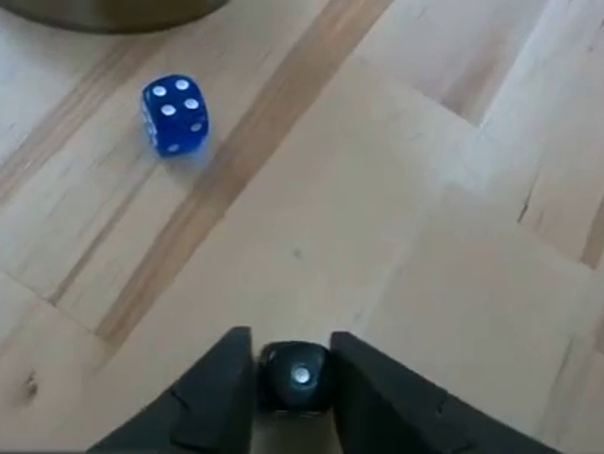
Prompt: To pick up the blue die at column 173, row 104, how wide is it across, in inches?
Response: 0.6 inches

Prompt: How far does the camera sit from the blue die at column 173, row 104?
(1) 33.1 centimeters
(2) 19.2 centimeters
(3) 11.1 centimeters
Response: 3

